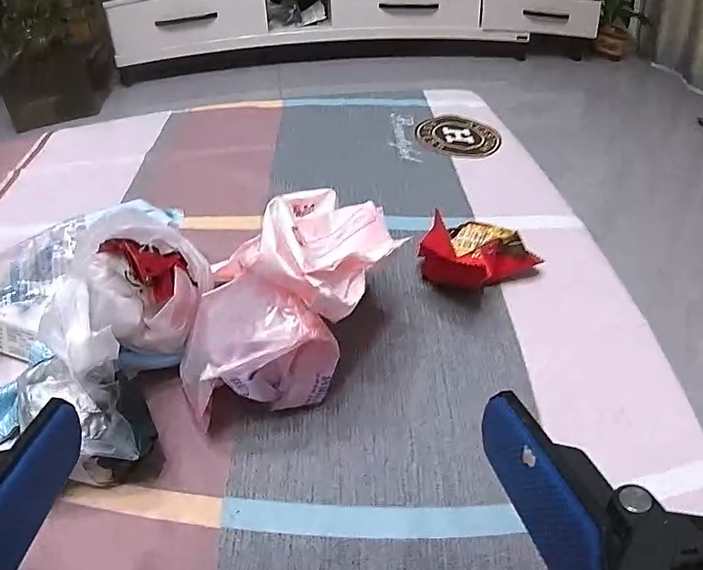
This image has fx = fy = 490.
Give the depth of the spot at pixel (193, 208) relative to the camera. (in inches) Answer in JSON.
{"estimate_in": 14.0}
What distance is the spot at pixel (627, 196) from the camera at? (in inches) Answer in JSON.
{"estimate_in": 44.2}
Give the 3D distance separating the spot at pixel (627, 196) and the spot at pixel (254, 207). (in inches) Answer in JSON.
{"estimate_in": 44.4}
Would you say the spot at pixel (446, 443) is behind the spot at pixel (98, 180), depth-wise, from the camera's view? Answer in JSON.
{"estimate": false}
